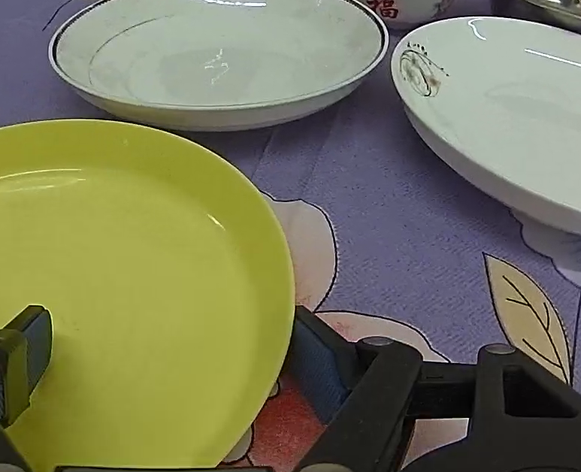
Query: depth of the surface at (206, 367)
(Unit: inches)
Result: roughly 5 inches
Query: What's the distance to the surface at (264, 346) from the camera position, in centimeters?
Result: roughly 14 centimeters
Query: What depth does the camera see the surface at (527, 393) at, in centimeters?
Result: roughly 9 centimeters
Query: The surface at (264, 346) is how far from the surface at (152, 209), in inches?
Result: roughly 3 inches
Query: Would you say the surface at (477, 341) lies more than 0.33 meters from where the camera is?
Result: nope
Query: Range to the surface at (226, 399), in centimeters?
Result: roughly 13 centimeters
